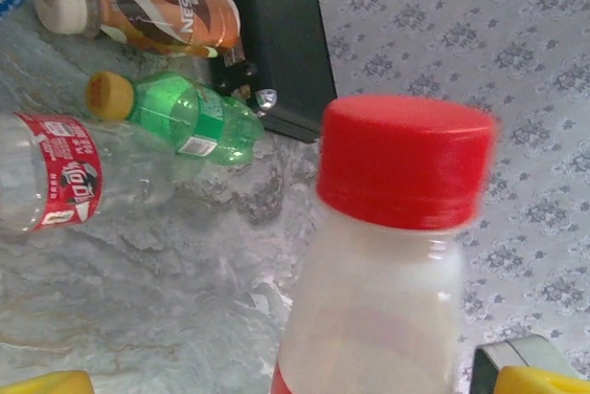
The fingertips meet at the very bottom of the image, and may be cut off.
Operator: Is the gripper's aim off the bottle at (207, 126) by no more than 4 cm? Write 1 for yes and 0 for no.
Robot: 0
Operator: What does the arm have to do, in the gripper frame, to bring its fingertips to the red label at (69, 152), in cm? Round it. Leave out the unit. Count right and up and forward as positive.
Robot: -11, 2, 13
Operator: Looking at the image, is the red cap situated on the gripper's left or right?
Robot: right
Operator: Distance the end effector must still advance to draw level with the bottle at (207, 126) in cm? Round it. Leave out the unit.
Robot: 25
